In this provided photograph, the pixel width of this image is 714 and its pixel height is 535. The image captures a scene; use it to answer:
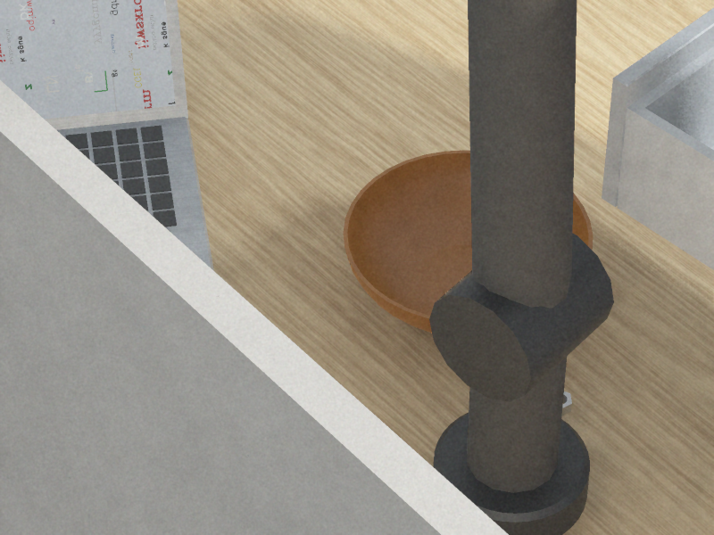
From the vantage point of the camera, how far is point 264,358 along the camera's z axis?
40.97 inches

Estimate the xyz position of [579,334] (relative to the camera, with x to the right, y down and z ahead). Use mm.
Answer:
(137, 41, 1547)

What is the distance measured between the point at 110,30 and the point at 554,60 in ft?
1.95

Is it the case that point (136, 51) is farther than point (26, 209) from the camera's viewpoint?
Yes

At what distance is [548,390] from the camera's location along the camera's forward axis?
157.7 centimetres

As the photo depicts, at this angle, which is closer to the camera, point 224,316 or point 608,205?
point 224,316

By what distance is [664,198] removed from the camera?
5.343ft

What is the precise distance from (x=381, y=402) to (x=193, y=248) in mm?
195

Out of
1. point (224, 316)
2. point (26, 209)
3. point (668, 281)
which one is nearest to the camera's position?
point (224, 316)

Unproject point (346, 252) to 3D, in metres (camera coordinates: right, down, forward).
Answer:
(-0.007, -0.010, 1.774)

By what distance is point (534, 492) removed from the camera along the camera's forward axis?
1.64 metres

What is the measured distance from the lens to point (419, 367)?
1.76 metres

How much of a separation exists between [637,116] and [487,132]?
201mm

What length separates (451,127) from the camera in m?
1.94

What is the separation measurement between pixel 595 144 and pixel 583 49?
0.11 metres

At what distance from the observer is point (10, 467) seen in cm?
134.8

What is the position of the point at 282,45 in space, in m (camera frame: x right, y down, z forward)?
(-0.059, -0.177, 2.012)

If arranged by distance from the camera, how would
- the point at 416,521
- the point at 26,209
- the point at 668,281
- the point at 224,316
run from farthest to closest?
the point at 668,281 → the point at 26,209 → the point at 224,316 → the point at 416,521

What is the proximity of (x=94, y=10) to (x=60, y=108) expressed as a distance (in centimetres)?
8.0

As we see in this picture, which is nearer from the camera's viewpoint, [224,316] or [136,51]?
[224,316]

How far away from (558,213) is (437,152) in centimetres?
37.9

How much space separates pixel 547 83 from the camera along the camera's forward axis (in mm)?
1405

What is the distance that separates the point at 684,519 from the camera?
1666mm
